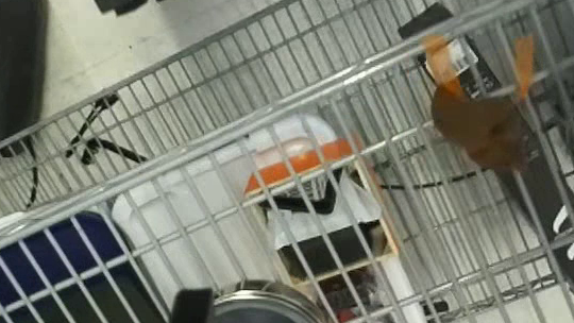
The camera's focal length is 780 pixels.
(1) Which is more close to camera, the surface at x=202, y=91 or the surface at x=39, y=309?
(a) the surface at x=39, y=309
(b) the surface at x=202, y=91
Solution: a
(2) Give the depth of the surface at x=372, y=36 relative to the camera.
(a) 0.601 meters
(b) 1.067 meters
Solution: b
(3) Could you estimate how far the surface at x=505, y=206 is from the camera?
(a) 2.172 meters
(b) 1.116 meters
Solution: b
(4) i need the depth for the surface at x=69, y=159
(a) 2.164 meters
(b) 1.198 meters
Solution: b
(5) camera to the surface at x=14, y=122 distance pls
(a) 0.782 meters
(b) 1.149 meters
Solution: b
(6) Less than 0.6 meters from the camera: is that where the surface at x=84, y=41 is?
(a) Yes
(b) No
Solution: b
